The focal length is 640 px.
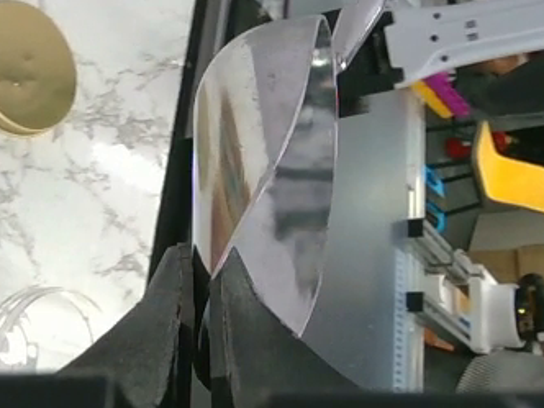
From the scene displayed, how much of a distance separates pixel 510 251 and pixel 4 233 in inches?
162.99

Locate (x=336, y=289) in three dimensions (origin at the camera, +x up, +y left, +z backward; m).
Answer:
(-0.099, -0.073, -0.763)

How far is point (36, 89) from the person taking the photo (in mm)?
385

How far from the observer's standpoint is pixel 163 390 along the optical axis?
0.225 feet

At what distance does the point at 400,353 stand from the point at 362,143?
296 millimetres

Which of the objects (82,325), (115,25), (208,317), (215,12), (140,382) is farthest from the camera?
(215,12)

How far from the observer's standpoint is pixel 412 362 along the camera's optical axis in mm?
947

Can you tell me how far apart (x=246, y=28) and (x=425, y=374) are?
689mm

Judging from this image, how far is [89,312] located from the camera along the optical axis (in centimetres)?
41.9

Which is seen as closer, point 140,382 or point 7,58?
point 140,382

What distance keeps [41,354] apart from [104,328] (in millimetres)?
56

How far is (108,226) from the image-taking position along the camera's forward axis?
448 millimetres

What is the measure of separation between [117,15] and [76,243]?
0.180 m

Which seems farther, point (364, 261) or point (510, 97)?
point (364, 261)

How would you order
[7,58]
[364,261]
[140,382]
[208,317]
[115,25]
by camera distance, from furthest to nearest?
[364,261] → [115,25] → [7,58] → [208,317] → [140,382]

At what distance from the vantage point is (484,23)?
0.514 metres

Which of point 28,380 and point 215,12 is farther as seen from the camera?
point 215,12

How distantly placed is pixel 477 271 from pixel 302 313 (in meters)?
1.098

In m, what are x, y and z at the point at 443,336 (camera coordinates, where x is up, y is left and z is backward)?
(-0.216, -0.277, -1.089)

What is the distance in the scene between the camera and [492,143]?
11.609ft

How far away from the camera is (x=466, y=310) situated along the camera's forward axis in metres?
1.171

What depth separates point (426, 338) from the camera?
41.95 inches

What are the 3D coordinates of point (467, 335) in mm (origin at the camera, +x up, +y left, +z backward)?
(-225, -334, -1150)
